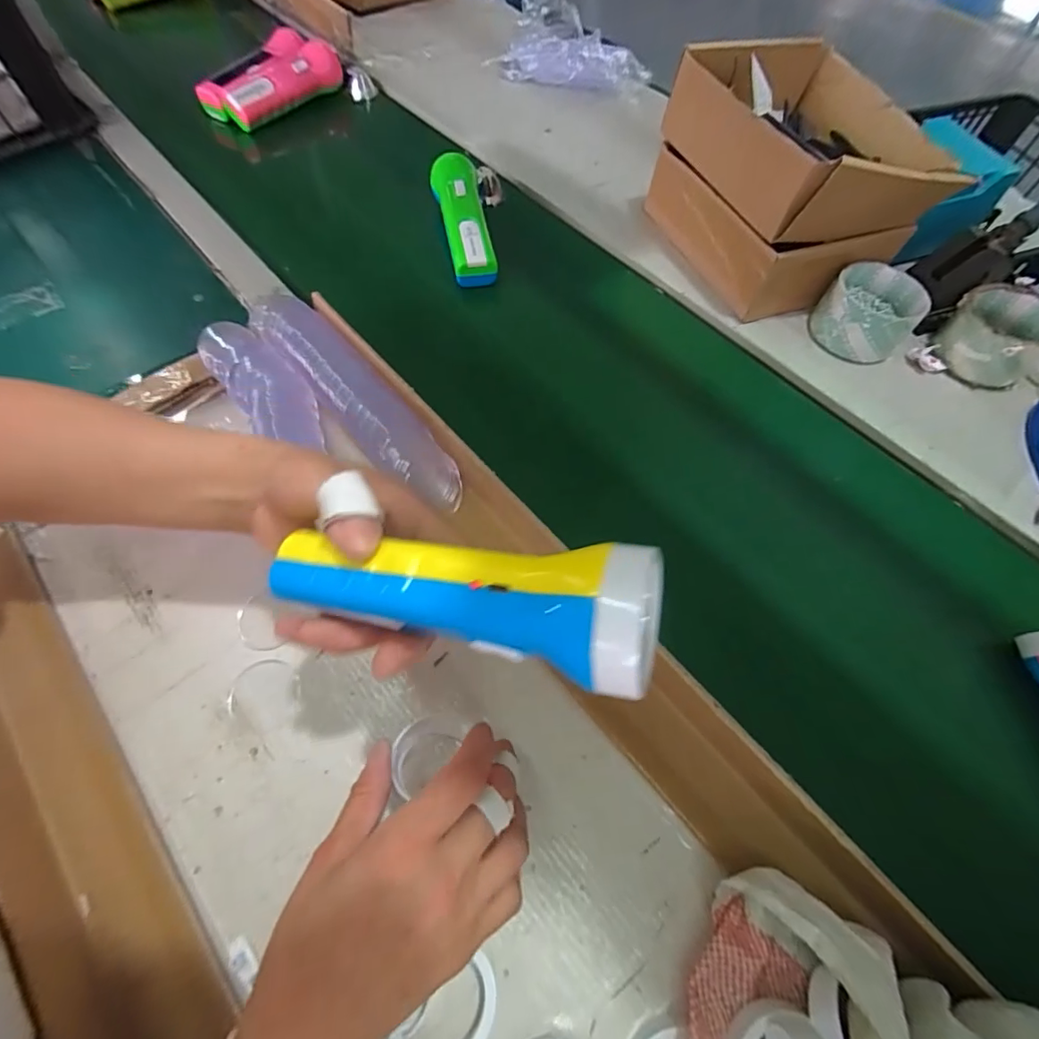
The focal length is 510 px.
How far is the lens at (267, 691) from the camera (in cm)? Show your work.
Opposite edges: (263, 659), (263, 733)
Actual span ≈ 4.8 cm
Span in pixels = 733 - 659 = 74 px
Distance = focal length · actual span / span in pixels = 510 · 4.8 / 74 = 33.1 cm
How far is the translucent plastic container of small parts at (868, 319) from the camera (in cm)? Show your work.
Opposite edges: (901, 270), (834, 356)
Actual span ≈ 10.5 cm
Span in pixels = √((901 - 834)² + (356 - 270)²) = 109 px
Distance = focal length · actual span / span in pixels = 510 · 10.5 / 109 = 49.1 cm
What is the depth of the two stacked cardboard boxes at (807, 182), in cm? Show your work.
Opposite edges: (685, 48), (889, 261)
Actual span ≈ 29.8 cm
Span in pixels = √((889 - 685)² + (261 - 48)²) = 295 px
Distance = focal length · actual span / span in pixels = 510 · 29.8 / 295 = 51.5 cm
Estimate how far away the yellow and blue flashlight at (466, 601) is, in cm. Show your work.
Opposite edges: (269, 588), (661, 608)
Actual span ≈ 15.3 cm
Span in pixels = √((661 - 269)² + (608 - 588)²) = 393 px
Distance = focal length · actual span / span in pixels = 510 · 15.3 / 393 = 19.9 cm
